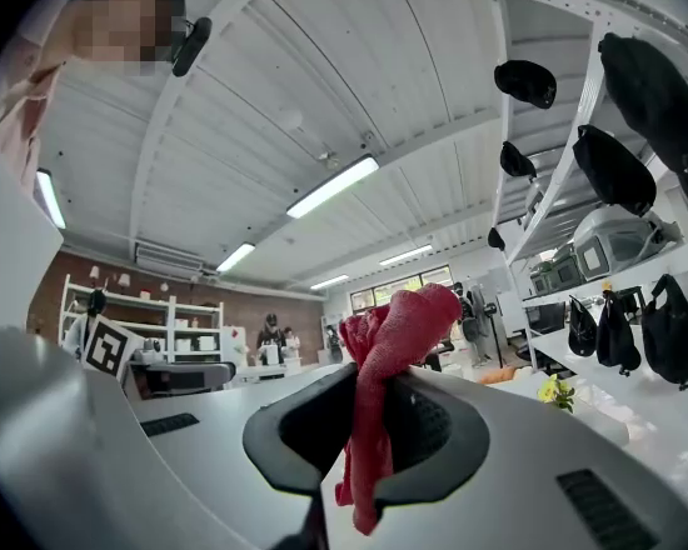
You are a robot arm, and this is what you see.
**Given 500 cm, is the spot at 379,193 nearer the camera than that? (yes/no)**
yes

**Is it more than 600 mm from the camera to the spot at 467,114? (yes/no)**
yes

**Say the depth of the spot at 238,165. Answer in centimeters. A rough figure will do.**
I'd say 183 cm.

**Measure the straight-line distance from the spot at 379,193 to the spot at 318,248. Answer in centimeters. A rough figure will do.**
About 186 cm, straight-line.

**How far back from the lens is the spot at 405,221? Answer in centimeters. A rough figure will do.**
About 332 cm from the camera.

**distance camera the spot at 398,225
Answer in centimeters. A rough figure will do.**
Roughly 342 cm.

